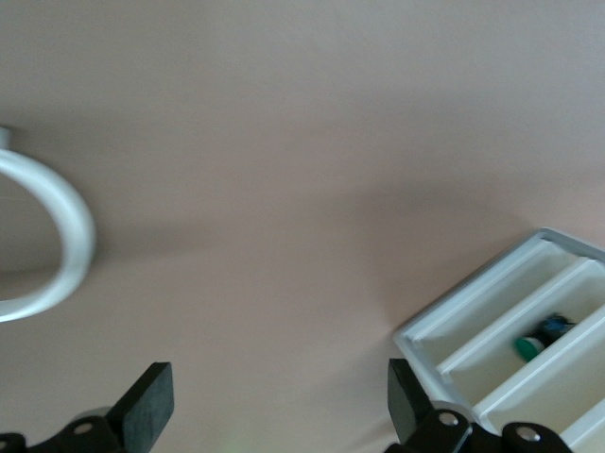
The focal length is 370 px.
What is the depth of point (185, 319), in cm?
41.4
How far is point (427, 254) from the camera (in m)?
0.493
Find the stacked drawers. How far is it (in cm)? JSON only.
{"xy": [492, 344], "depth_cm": 48.1}
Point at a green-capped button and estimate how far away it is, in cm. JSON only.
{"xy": [530, 346], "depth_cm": 48.1}
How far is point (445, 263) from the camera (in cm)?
51.1
